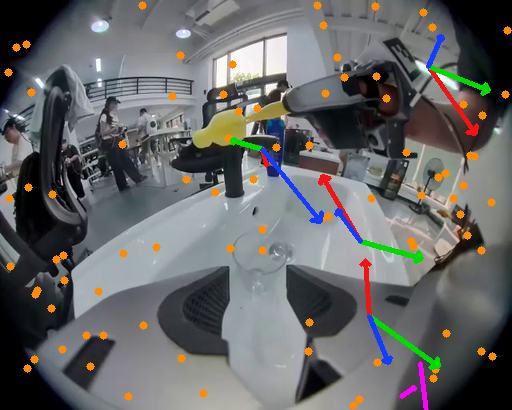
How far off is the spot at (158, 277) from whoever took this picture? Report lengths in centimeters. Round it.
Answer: about 10 cm
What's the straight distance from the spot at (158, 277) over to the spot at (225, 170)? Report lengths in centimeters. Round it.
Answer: about 21 cm
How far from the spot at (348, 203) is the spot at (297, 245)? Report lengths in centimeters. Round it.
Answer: about 20 cm
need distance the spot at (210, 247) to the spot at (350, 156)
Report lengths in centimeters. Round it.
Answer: about 321 cm
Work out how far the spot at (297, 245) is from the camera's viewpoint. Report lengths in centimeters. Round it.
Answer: about 30 cm
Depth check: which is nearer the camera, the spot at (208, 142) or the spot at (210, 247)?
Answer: the spot at (208, 142)
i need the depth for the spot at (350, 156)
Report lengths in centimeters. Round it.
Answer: about 222 cm
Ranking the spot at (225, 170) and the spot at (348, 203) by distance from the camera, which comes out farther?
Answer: the spot at (348, 203)
